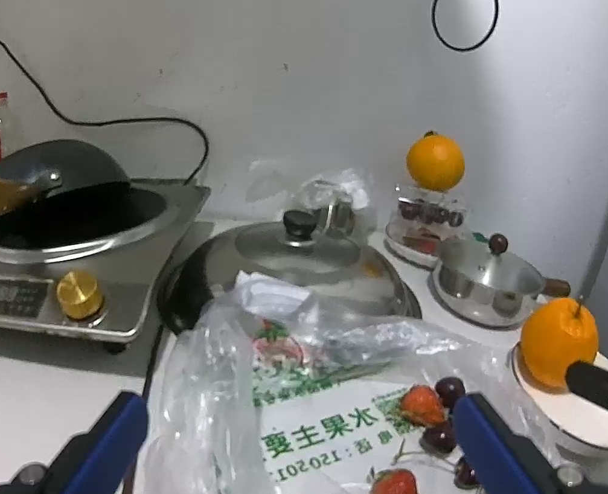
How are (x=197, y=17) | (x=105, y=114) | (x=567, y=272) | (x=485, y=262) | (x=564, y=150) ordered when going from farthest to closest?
(x=567, y=272), (x=564, y=150), (x=105, y=114), (x=197, y=17), (x=485, y=262)

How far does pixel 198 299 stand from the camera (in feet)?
1.23

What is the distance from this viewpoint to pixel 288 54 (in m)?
0.60

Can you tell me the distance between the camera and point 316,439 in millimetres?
259

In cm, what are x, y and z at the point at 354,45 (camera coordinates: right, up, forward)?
(9.1, 36.8, 59.6)

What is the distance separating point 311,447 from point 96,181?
1.443ft

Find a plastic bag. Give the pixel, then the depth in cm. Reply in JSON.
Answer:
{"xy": [240, 445], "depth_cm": 19.0}

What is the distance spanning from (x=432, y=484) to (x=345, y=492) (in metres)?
0.07

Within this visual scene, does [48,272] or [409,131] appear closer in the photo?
[48,272]

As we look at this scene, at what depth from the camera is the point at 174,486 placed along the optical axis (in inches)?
7.33

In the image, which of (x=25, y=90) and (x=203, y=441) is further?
(x=25, y=90)

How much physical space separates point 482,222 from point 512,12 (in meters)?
0.47

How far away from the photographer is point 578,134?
65.3cm

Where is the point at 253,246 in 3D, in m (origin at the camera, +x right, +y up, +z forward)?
(-0.058, 0.002, 0.424)

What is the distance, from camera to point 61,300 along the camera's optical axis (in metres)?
0.25

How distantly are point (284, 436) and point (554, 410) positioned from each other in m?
0.27

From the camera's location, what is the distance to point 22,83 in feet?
1.82

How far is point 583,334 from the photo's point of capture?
0.27m
